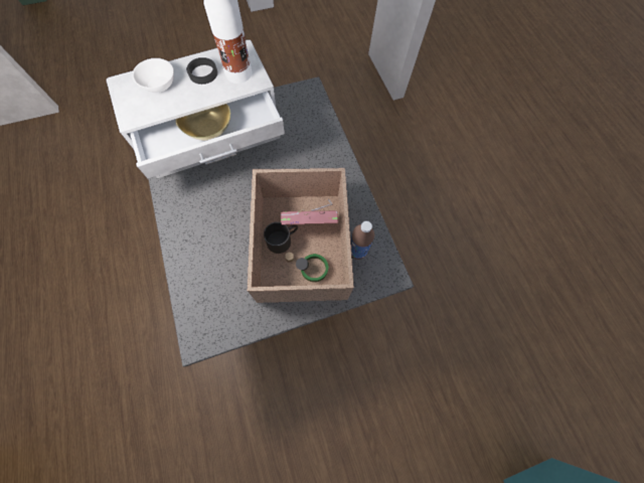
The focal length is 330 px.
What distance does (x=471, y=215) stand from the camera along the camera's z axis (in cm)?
191.4

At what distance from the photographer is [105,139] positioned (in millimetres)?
2044

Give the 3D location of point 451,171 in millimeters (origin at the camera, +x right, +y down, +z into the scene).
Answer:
(787, -426, 2021)

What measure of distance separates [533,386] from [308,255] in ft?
4.340

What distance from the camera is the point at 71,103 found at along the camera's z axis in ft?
7.020

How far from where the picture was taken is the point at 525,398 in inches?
61.65

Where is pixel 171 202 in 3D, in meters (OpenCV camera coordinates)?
(-0.551, -0.142, 1.217)

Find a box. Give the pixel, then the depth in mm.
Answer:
(309,216), 1066 mm

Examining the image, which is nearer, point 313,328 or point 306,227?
point 306,227

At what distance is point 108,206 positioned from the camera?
1877 millimetres

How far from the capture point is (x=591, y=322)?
1.706 metres

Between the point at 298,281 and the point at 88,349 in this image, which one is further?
the point at 88,349

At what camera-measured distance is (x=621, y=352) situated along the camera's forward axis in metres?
1.655

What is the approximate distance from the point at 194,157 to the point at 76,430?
1.365 metres

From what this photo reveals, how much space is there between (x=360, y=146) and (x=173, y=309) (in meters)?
1.475

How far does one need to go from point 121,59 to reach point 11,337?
72.82 inches

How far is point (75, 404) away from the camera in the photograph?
1.511 metres

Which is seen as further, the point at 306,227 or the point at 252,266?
the point at 306,227

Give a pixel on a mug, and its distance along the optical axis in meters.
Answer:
(278,236), 1.170 meters
